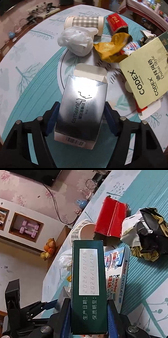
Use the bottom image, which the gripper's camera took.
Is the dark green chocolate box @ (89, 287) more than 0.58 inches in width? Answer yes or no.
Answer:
yes
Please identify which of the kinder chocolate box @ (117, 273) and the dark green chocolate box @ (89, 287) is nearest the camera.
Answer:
dark green chocolate box
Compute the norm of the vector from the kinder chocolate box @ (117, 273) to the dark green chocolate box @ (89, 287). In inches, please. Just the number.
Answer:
3.7
